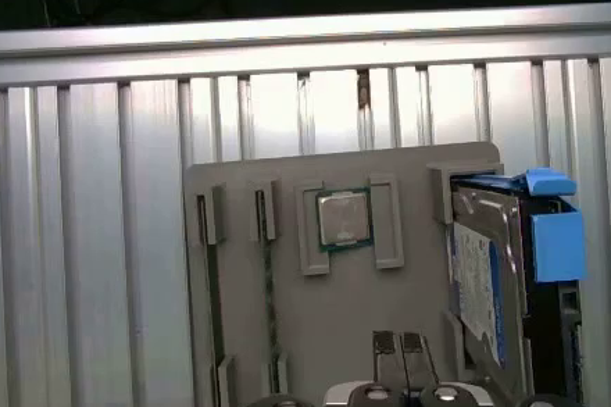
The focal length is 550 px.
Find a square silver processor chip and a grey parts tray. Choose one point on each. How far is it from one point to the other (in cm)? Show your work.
Square silver processor chip: at (345, 225), depth ≈ 35.4 cm
Grey parts tray: at (338, 295), depth ≈ 36.1 cm
Gap across the image ≈ 4.7 cm
Depth gap = 36.1 - 35.4 = 0.7 cm
Straight-line distance = √(gap across the image² + depth gap²) = √(4.7² + 0.7²) = 4.8 cm
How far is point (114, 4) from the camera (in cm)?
119.4
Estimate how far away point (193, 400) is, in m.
0.366
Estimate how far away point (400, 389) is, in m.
0.119
